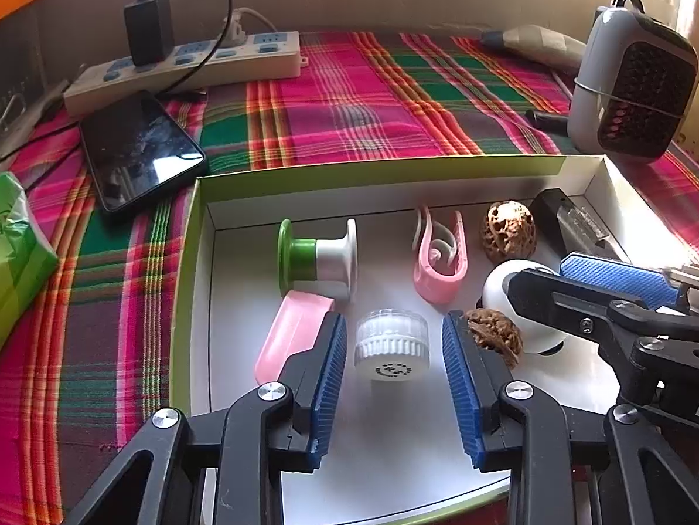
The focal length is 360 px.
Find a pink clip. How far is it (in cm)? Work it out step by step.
Location: (440, 266)
Endpoints: (440, 223), (440, 304)
Size in the image = 304 - 223 = 81 px
Physical size ≈ 3.9 cm
Depth = focal length · physical size / size in the image = 360 · 3.9 / 81 = 17.3 cm
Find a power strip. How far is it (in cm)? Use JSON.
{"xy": [268, 54], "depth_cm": 28.4}
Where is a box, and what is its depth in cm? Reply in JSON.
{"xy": [395, 467], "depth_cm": 11.0}
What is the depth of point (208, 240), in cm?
15.7
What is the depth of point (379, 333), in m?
0.12
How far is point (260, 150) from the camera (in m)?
0.22
